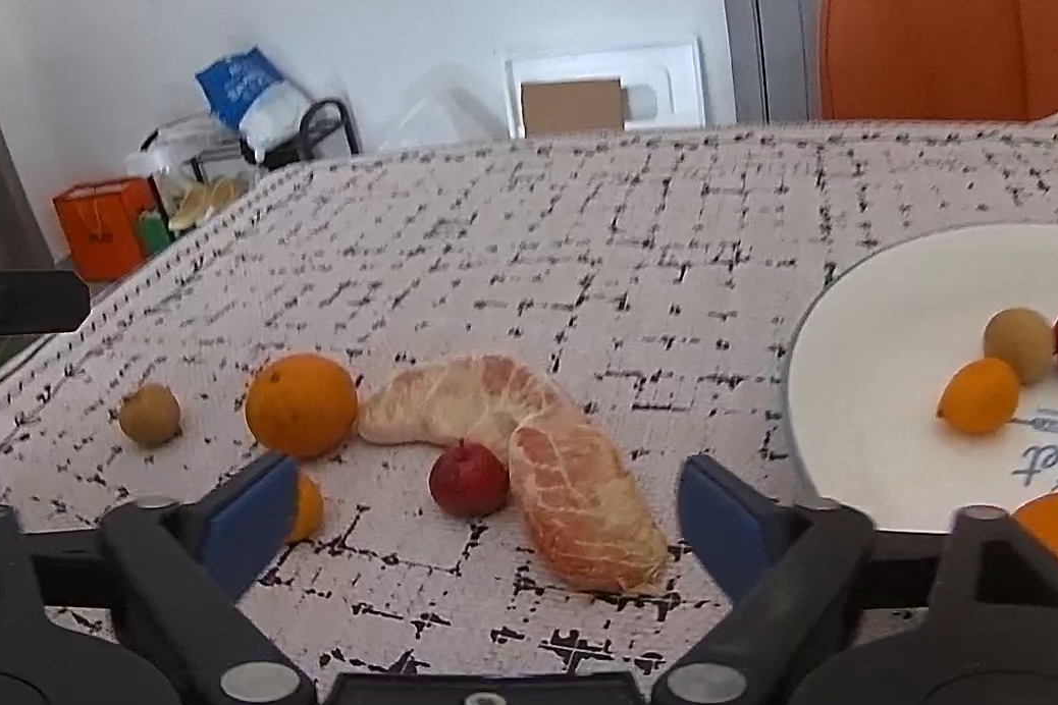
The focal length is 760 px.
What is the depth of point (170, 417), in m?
0.303
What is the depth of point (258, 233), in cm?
50.9
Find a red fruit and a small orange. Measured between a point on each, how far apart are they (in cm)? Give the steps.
Red fruit: at (466, 475), depth ≈ 23.2 cm
Small orange: at (982, 397), depth ≈ 19.7 cm
Gap in the image plane ≈ 16.1 cm
Depth gap = 23.2 − 19.7 = 3.5 cm
Distance = √(gap in the image plane² + depth gap²) = √(16.1² + 3.5²) = 16.5 cm
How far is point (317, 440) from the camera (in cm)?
27.1
